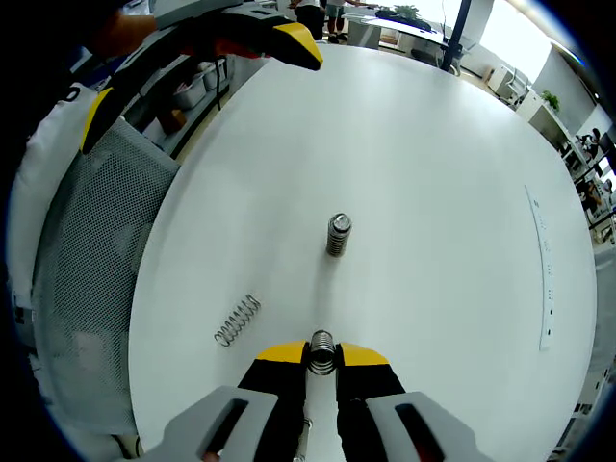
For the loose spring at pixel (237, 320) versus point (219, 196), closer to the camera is the loose spring at pixel (237, 320).
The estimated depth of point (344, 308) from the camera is 168 mm.
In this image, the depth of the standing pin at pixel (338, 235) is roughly 133 mm.
